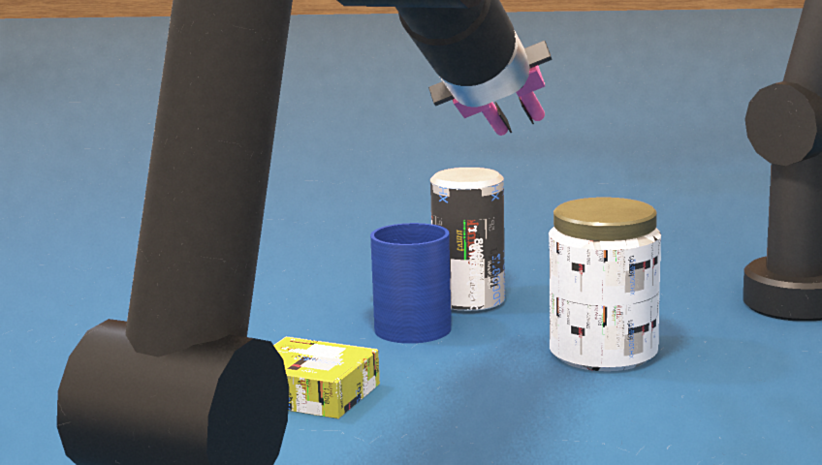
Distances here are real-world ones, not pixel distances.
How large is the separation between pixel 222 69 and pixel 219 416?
0.487 feet

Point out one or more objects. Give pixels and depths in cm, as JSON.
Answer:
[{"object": "mug", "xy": [411, 282], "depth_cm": 108.5}, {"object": "can", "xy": [472, 234], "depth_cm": 114.3}]

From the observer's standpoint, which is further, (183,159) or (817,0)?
(817,0)

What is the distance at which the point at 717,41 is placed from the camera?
9.090 ft

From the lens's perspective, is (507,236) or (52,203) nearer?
(507,236)

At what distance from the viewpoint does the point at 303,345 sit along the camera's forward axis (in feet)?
3.35

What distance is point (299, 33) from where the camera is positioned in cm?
312.0

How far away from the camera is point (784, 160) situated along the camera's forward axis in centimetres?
109.4

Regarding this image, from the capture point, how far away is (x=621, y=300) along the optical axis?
39.56 inches

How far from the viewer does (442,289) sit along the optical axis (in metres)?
1.10

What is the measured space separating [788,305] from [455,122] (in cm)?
95.9

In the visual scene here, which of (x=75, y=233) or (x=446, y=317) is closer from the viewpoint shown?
(x=446, y=317)

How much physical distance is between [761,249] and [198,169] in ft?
2.94

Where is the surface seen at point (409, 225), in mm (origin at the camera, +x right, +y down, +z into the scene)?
(-1, -6, 1138)

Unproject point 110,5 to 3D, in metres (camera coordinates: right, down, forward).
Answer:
(-0.835, -0.631, 3.581)

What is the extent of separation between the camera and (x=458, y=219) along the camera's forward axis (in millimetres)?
1140

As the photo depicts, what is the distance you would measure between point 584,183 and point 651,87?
0.70m

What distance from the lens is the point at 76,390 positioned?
0.55m
